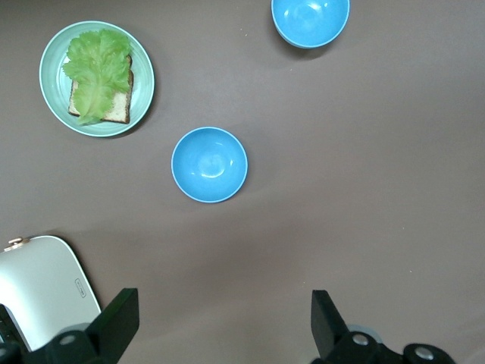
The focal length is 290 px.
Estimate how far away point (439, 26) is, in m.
0.558
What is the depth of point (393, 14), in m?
0.552
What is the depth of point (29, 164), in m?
0.557
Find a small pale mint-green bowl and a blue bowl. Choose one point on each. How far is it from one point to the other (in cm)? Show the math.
Small pale mint-green bowl: pixel (54, 83), depth ≈ 52.4 cm
Blue bowl: pixel (209, 159), depth ≈ 55.9 cm
Gap across the image ≈ 30.6 cm
Depth gap = 55.9 − 52.4 = 3.5 cm
Total distance = √(gap across the image² + depth gap²) = √(30.6² + 3.5²) = 30.8 cm
